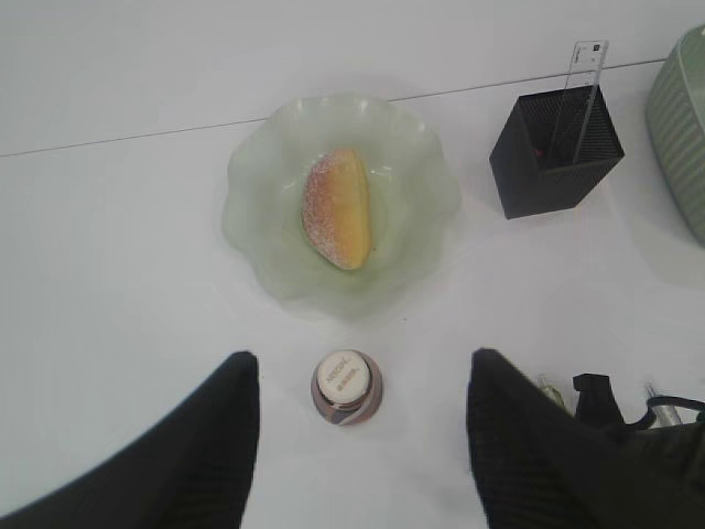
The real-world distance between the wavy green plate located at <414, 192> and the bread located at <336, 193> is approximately 9 cm.
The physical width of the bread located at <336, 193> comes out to 6 cm.
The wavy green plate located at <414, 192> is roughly 21 cm across.
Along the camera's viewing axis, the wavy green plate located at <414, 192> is 54 cm out.
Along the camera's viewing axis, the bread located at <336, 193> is 49 cm out.
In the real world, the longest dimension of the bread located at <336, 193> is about 11 cm.
